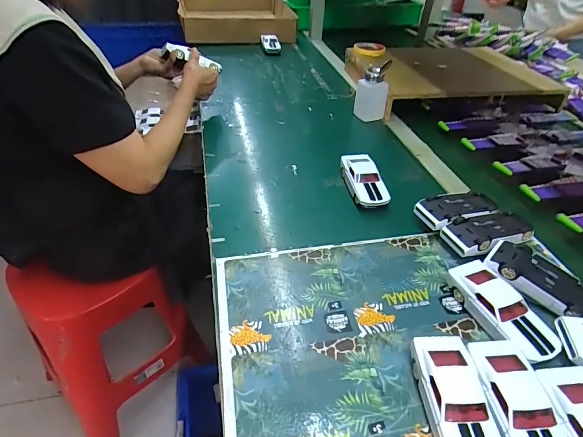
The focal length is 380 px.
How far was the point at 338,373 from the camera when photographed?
0.387 meters

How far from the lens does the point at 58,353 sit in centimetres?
78.1

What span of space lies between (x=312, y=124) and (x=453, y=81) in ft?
1.188

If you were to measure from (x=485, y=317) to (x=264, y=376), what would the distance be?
0.250m

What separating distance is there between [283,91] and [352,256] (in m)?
0.641

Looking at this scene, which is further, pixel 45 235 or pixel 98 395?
pixel 98 395

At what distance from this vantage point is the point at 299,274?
1.608 ft

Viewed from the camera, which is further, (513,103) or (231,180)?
(513,103)

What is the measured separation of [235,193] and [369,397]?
38.5 cm

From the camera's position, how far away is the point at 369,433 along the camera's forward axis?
1.124 ft

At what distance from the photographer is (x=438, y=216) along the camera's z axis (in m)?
0.530

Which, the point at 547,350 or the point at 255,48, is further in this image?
the point at 255,48

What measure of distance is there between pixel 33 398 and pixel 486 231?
1270 mm

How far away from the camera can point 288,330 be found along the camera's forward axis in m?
0.424

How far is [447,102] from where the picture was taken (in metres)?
0.820

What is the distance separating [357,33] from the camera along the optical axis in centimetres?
129.1

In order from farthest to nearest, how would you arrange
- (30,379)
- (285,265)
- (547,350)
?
(30,379) > (285,265) > (547,350)

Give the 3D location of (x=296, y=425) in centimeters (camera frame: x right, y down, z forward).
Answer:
(0.4, 19.0, 34.7)

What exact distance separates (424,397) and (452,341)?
62mm

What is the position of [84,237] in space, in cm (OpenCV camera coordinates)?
(-40.6, 3.8, 73.8)

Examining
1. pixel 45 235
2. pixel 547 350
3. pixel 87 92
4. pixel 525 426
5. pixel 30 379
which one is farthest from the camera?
pixel 30 379

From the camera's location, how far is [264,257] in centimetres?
51.1

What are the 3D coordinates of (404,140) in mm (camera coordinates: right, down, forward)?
(232, -161, 774)
